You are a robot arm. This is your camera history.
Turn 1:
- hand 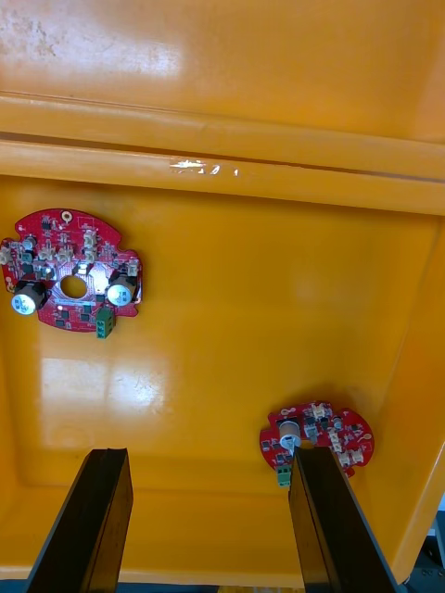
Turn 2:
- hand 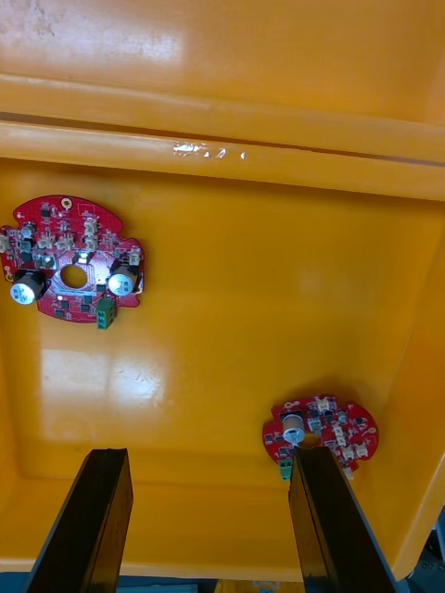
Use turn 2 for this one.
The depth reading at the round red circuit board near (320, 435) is 288 millimetres.
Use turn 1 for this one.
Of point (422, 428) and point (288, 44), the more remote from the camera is point (422, 428).
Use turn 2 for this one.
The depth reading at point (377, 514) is 294 millimetres.
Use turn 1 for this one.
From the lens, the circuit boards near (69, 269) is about 236 millimetres away.
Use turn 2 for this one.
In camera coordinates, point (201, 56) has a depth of 199 millimetres.
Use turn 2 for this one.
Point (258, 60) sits 200 millimetres from the camera.
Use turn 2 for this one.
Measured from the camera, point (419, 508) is 247 millimetres away.
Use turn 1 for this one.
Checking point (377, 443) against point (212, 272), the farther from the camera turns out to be point (377, 443).
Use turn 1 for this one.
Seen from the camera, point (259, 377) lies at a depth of 282 millimetres.
